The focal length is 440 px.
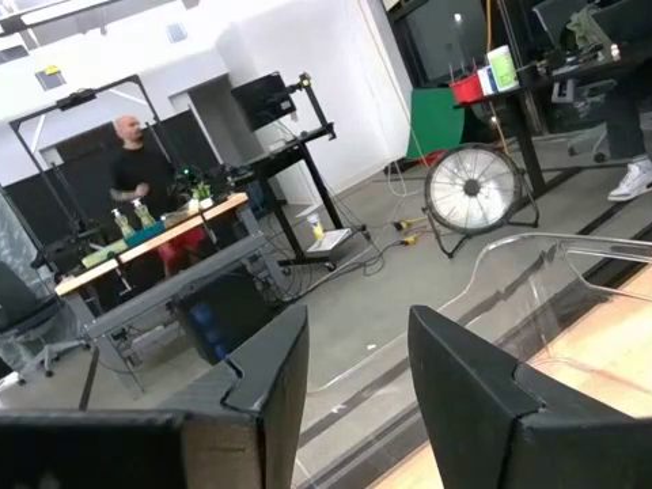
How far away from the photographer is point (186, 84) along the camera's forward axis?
191.90 inches

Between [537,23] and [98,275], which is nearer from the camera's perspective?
[98,275]

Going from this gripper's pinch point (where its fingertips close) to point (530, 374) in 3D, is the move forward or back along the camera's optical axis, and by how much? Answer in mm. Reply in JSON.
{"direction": "back", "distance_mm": 41}

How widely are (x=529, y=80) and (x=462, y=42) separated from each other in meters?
2.262

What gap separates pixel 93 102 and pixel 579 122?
13.895 feet

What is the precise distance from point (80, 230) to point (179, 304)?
95.4 centimetres

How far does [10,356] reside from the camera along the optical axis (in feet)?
12.583

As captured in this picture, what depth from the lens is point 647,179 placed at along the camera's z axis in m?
2.682

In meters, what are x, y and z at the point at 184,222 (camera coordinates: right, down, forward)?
(-0.903, -0.142, 2.781)

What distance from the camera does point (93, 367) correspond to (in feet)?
11.660

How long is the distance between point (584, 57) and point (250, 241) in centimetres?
230.7

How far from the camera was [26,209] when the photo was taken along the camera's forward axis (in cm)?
333.1

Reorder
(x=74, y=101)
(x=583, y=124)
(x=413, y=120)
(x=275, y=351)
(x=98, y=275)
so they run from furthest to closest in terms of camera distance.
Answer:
(x=413, y=120) → (x=583, y=124) → (x=74, y=101) → (x=98, y=275) → (x=275, y=351)

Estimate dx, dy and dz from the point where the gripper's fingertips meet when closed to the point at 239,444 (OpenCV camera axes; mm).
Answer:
(-19, 4, -57)

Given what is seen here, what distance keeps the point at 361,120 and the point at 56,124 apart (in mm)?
3309

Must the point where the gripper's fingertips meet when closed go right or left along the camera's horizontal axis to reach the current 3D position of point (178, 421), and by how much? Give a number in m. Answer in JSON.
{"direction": "left", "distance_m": 0.022}

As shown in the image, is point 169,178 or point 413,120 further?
point 413,120

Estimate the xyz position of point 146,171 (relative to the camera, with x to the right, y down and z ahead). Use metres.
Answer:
(-1.296, -0.522, 3.144)

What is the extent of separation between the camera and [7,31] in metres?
3.864

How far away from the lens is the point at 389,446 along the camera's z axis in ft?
1.142

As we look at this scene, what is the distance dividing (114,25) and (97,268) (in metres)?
3.234

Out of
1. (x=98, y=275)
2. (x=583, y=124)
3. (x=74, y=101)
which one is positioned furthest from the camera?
(x=583, y=124)

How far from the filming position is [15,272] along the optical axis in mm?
3909

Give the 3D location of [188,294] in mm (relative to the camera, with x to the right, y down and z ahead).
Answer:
(-842, 302, 2665)

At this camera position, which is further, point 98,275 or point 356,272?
point 356,272

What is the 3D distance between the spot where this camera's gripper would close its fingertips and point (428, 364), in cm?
2.2

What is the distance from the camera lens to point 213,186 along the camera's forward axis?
3182 millimetres
